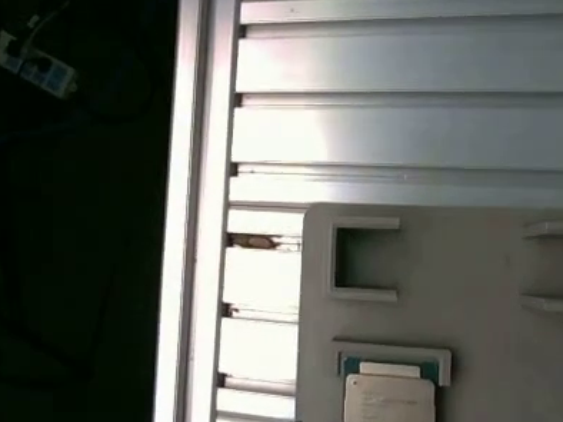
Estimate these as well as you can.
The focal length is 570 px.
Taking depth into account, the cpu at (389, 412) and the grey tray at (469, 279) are 7.6 centimetres apart.
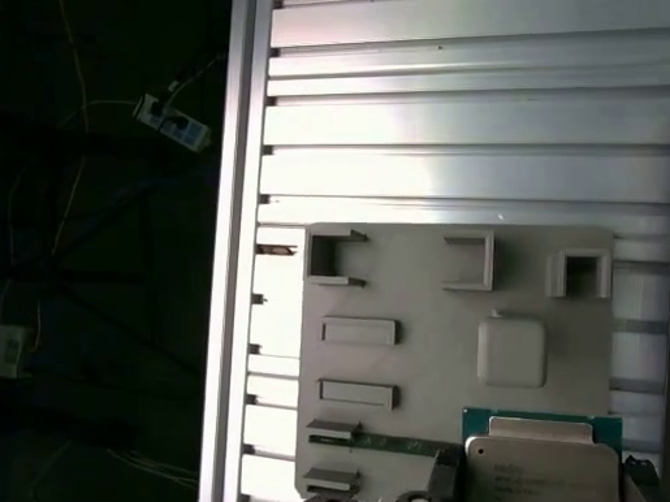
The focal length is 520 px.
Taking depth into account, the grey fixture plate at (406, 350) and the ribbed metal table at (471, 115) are 17.4 centimetres apart.
